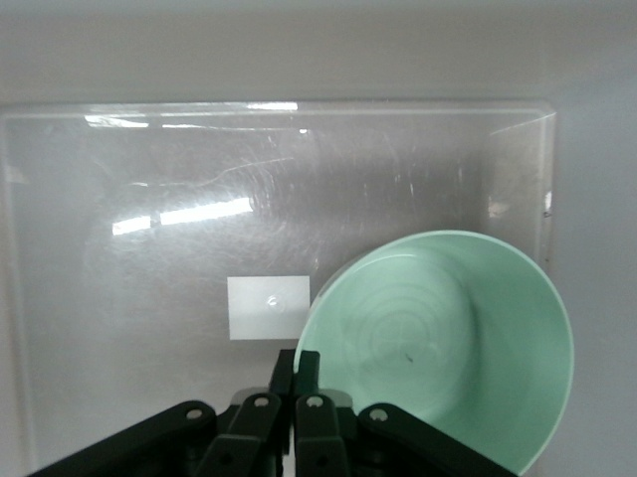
Q: Identify the one closer to the camera: the point at 512,271 or the point at 191,140.
A: Pretty sure it's the point at 512,271.
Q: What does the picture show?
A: A black robotic gripper reaches toward a pale green bowl that overlaps a scratched, clear plastic bin or tray on a light surface.
Q: How far off is the bowl at 448,339 from whoever took this picture (centimeters)? Round it.
A: The camera is 21 centimeters from the bowl at 448,339.
Q: For this image, determine the depth of the point at 197,151. Answer in centimeters. Round it.
A: 20 centimeters from the camera.
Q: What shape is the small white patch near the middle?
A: Rectangular
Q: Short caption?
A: Gripper beside a mint green bowl
